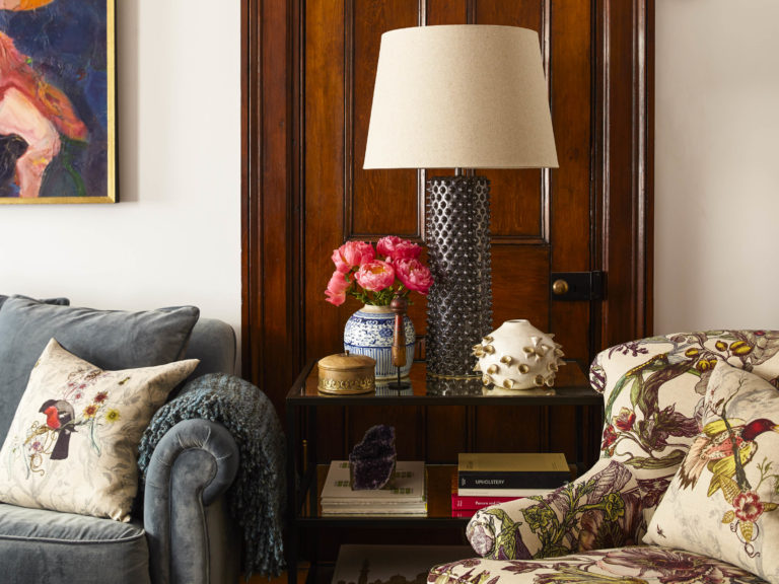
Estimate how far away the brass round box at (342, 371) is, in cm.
212.5
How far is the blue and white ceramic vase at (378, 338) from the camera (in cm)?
223.6
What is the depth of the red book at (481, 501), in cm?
219.3
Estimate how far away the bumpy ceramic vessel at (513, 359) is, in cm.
213.7
